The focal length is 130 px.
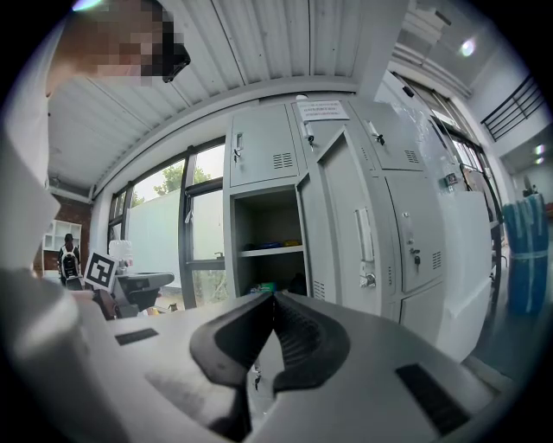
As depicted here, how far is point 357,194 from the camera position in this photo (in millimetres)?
206

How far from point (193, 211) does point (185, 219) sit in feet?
0.395

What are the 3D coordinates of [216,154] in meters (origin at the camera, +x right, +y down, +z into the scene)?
(-0.739, -0.854, 1.414)

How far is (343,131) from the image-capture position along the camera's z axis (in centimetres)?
19.6

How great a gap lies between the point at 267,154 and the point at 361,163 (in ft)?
1.238

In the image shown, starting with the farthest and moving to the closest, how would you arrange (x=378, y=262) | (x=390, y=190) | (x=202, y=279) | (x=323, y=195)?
(x=202, y=279)
(x=390, y=190)
(x=323, y=195)
(x=378, y=262)

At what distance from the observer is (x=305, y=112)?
18.87 inches

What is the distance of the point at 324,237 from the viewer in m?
0.291

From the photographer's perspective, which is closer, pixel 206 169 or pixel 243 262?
pixel 243 262

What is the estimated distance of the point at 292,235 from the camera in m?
0.743

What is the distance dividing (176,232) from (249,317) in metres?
1.644

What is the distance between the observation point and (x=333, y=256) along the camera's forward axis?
26.2 centimetres

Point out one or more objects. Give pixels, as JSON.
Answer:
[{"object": "open locker", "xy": [262, 246]}]

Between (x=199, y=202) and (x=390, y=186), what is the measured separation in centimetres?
157.7

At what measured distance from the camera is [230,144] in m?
0.501

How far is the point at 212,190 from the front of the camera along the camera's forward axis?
1.287 m

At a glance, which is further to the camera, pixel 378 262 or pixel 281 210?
pixel 281 210

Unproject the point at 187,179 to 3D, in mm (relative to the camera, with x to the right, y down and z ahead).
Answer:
(-1051, -521, 1318)
